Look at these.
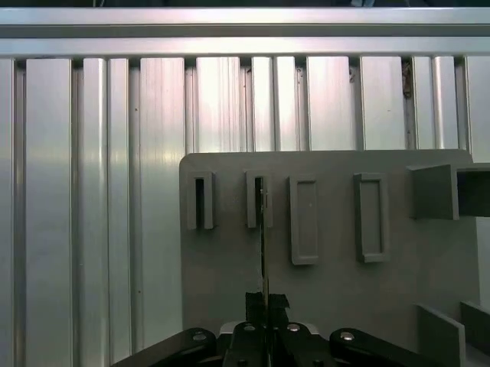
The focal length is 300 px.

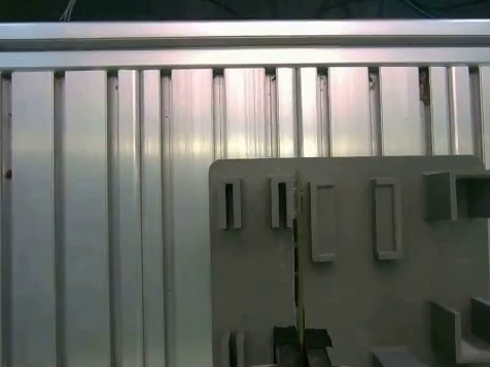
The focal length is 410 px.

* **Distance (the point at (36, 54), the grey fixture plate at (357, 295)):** 30 cm.
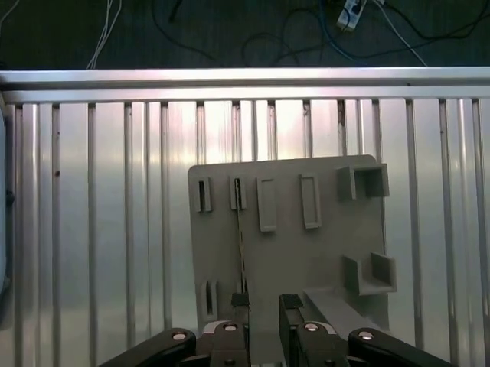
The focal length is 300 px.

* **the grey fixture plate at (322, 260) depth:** 33 cm.
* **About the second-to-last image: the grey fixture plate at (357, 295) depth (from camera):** 29 cm.
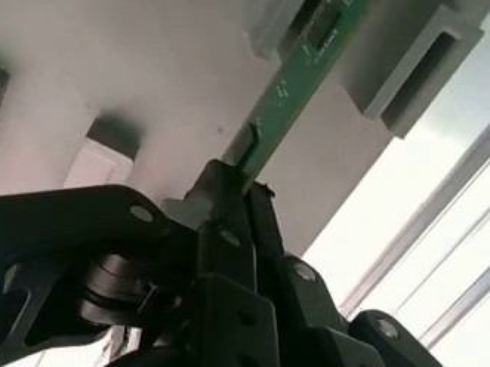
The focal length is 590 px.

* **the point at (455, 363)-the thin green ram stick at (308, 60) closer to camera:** The thin green ram stick at (308, 60).
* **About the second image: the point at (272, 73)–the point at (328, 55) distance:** 5 cm.
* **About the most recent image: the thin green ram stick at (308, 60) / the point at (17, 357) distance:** 10 cm.
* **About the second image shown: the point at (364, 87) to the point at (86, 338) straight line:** 28 cm.
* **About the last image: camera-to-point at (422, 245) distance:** 23 cm.
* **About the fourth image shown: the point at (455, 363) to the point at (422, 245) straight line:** 6 cm.
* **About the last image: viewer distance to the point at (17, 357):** 10 cm.
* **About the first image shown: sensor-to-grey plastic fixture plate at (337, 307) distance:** 20 cm.
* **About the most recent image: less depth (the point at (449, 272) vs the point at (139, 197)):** The point at (139, 197).
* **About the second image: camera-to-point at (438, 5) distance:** 114 cm.
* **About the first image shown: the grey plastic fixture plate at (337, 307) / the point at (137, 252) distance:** 14 cm.
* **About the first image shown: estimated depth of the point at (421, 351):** 20 cm.
